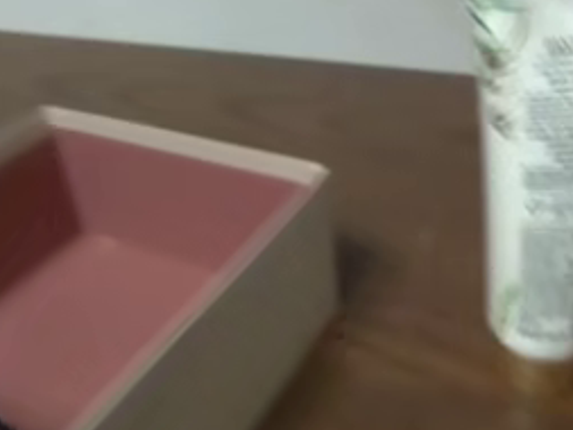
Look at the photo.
### Roughly how far is the surface at (567, 102) from the surface at (315, 211) in the actual scene?
A. 12.9 centimeters B. 26.3 centimeters C. 6.3 centimeters
A

### Could you work out the distance between the surface at (311, 12) and the surface at (347, 327)?
A. 35.7 centimeters B. 62.2 centimeters C. 108.5 centimeters D. 20.5 centimeters
A

### What's the straight distance from the surface at (275, 195) over to the surface at (69, 10)?
A. 50.8 centimeters B. 101.1 centimeters
A

### Depth to the surface at (311, 12), please.
A. 29.6 centimeters B. 65.5 centimeters C. 44.0 centimeters D. 97.5 centimeters
B

### What's the distance from my viewpoint to the surface at (275, 195)?
A. 37.3 centimeters B. 17.1 centimeters
A

### is the camera less than 79 centimeters away from the surface at (368, 218)
A. No B. Yes
B

### Of the surface at (69, 10) and the surface at (567, 102), which has the smaller depth?
A. the surface at (69, 10) B. the surface at (567, 102)
B

### Guess how far the surface at (315, 211) is from the lens.
A. 7.7 centimeters B. 16.3 centimeters C. 73.2 centimeters D. 34.6 centimeters
D

